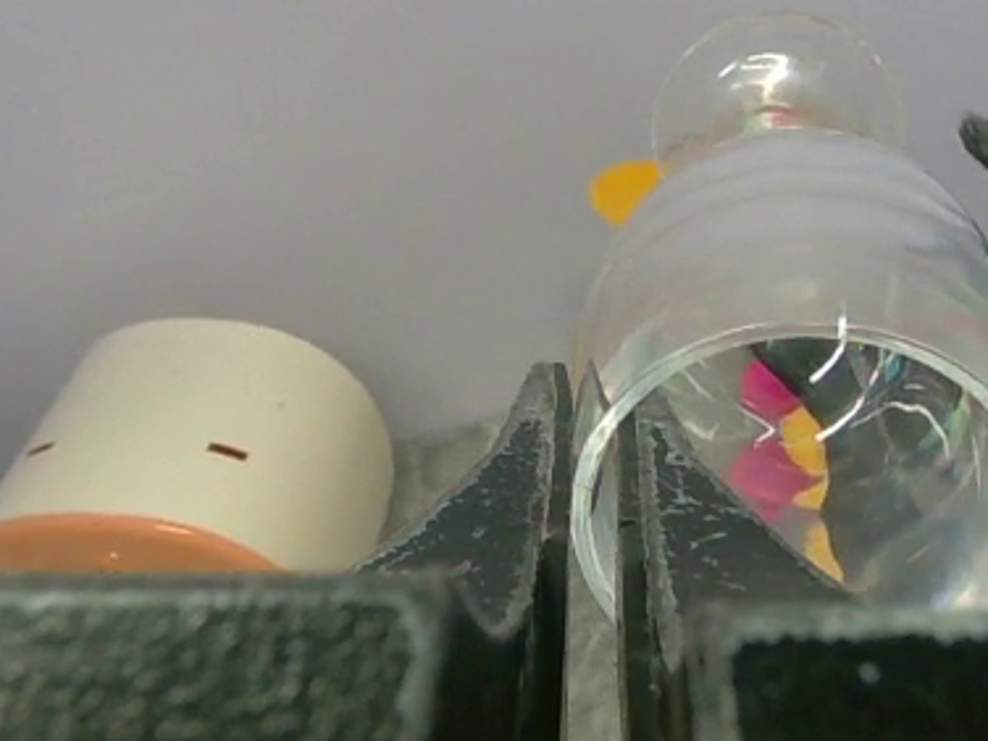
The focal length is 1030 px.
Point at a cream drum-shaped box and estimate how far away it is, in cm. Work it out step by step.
Pixel: (203, 445)
Edge pixels: (27, 445), (390, 445)
Apparent size = 390 - 27 = 363 px
Actual size: about 22.4 cm
Depth = focal length * actual size / apparent size = 1030 * 22.4 / 363 = 63.6 cm
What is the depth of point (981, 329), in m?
0.149
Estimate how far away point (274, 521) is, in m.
0.583
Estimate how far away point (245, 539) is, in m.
0.563
